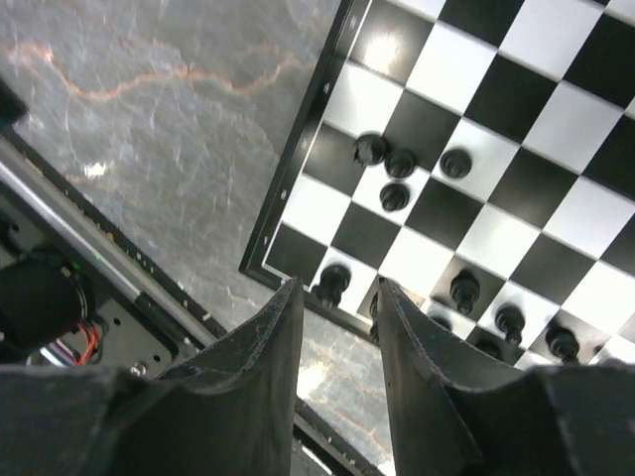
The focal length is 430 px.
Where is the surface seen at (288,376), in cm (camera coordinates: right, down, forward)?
(-0.7, 3.4, 10.6)

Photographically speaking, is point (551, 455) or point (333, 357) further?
point (333, 357)

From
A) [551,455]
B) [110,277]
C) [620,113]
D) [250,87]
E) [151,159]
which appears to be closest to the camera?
[551,455]

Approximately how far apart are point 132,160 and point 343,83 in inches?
6.12

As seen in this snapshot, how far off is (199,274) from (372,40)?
19.0 cm

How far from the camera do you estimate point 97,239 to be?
1.061ft

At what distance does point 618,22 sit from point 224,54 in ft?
0.645

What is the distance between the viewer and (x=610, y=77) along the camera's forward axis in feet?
0.593

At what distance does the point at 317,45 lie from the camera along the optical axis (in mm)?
231

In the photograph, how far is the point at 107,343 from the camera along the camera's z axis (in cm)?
34.0

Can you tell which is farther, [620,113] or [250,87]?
[250,87]

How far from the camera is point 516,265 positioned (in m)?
0.220

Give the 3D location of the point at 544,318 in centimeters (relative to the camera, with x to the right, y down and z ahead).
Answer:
(12.4, 4.4, 22.5)

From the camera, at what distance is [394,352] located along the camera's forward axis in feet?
0.318

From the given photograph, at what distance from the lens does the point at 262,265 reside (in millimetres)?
267

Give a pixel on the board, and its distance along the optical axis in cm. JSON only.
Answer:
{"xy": [562, 169], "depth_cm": 19.8}

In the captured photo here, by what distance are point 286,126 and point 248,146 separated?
0.091 ft

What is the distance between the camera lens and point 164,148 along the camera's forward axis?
0.280 m
